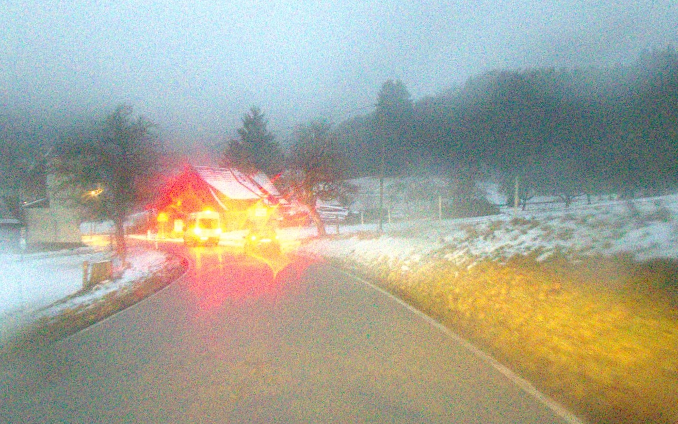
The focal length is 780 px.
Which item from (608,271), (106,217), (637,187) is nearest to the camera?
(608,271)

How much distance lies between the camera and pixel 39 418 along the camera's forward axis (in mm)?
6424

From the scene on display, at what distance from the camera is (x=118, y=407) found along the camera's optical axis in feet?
22.2

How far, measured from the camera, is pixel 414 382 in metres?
7.63

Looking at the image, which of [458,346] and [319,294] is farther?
[319,294]

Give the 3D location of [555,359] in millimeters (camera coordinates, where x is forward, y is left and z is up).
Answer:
(8149, -2262, -1466)

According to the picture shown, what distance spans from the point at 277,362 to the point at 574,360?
3167mm

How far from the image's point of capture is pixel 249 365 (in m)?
8.56

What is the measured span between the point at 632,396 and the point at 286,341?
5141 mm

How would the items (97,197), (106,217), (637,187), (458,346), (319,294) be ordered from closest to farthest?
(458,346) → (637,187) → (319,294) → (106,217) → (97,197)

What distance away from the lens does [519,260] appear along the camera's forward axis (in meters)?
12.9

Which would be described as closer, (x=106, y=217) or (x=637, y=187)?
(x=637, y=187)

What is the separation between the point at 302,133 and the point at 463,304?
36242 millimetres

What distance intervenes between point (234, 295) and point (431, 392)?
1086 centimetres

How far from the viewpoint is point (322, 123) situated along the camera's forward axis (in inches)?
1887

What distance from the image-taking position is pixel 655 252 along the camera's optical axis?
921cm

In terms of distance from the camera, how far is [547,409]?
670 centimetres

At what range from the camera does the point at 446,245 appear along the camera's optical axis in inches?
752

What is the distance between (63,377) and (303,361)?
256 cm

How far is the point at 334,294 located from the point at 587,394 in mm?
10584

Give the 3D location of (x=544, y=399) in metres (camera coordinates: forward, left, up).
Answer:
(7.00, -1.84, -1.60)

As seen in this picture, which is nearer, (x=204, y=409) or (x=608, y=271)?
(x=204, y=409)

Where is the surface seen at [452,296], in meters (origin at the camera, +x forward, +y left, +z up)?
(13.44, -1.95, -1.38)
